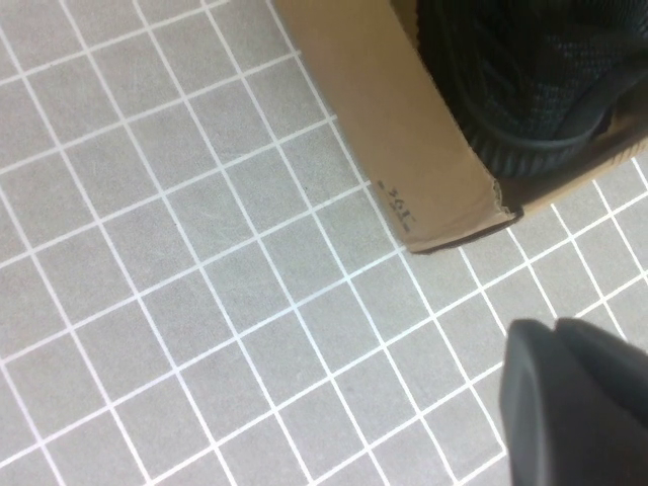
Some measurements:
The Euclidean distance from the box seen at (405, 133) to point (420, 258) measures 4.0 inches.
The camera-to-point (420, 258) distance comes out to 15.4 inches.
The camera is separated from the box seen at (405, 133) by 12.5 inches.
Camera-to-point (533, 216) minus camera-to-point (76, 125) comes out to 2.4 inches.
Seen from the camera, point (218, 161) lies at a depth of 14.6 inches.
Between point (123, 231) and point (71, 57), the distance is 4.3 inches.
